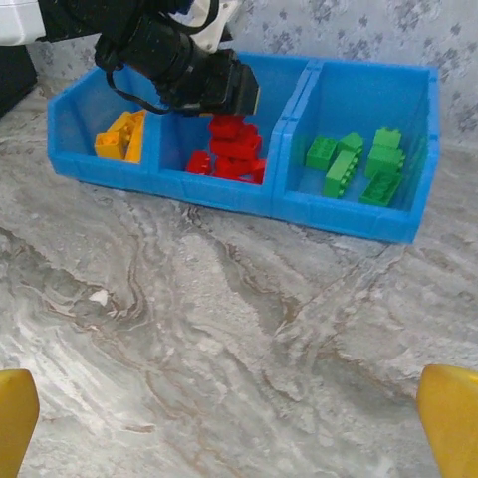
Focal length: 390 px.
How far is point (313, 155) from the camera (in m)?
0.527
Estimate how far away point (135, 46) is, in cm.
33.7
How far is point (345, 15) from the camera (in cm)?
53.6
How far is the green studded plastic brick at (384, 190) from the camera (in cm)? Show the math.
Actual size ≈ 3.0 cm
Opposite edges: (371, 183), (393, 195)
Size in pixels = sqrt((393 - 371)^2 + (195 - 183)^2) = 25 px
Depth = focal length * actual size / size in pixels = 390 * 3.0 / 25 = 46.8 cm
